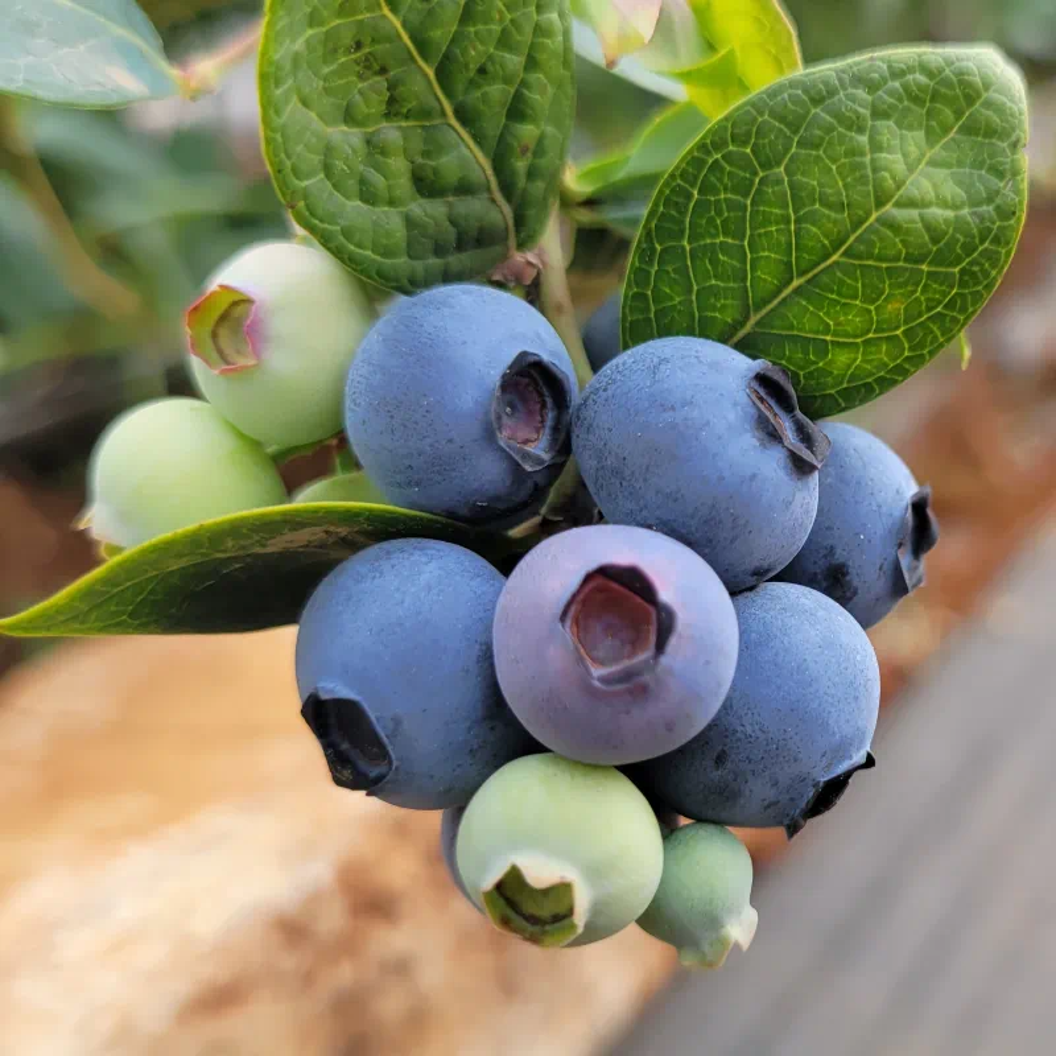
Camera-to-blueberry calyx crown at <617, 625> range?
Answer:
~0.092 m
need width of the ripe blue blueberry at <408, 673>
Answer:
~0.016 m
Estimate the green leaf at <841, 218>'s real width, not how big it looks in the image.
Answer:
~0.021 m
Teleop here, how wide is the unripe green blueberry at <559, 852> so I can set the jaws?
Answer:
~0.012 m
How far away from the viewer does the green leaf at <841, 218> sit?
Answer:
~0.105 m
